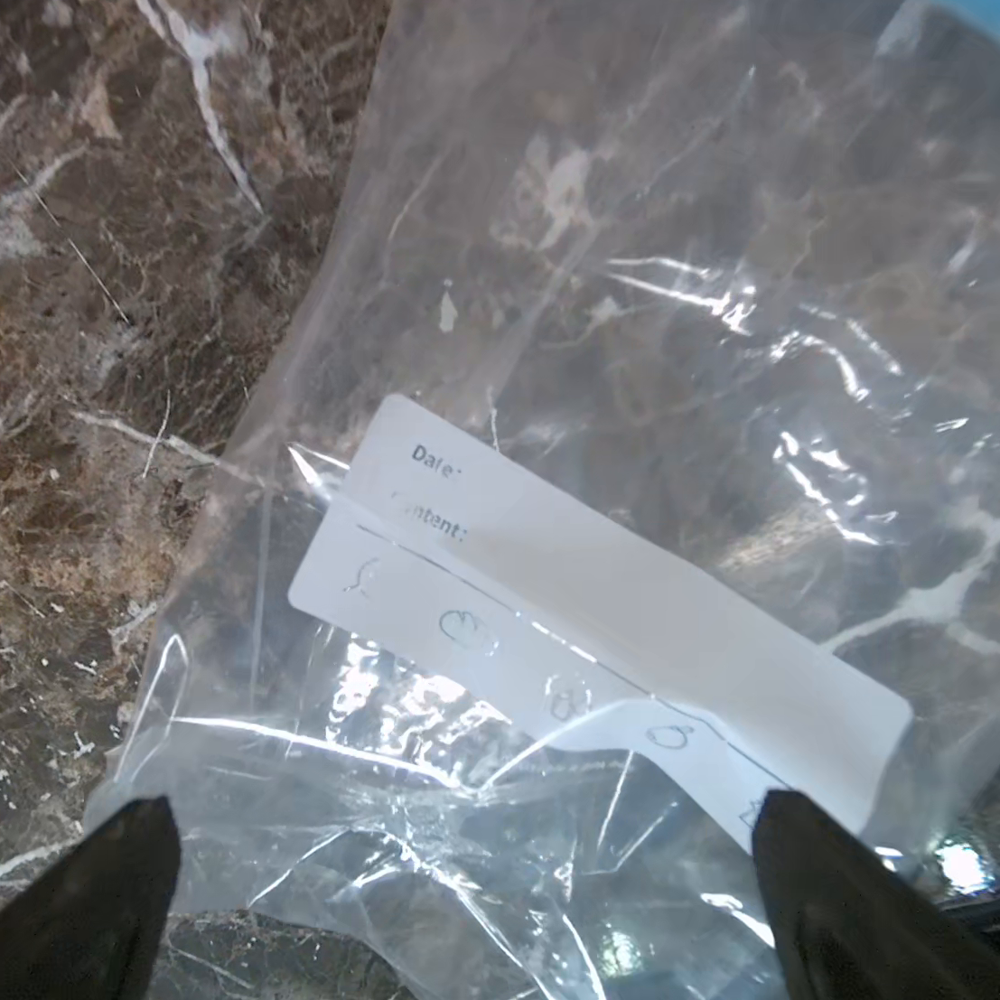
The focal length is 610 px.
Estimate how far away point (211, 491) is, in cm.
22.7
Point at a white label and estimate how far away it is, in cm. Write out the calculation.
Pixel: (458, 560)
Opposite edges: (337, 495), (876, 791)
Size in the image = √((876 − 337)² + (791 − 495)²) = 615 px
Real size ≈ 13.8 cm
Depth = focal length × real size ÷ size in the image = 610 × 13.8 ÷ 615 = 13.7 cm
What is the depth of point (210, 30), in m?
0.18
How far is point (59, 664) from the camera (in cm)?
26.7
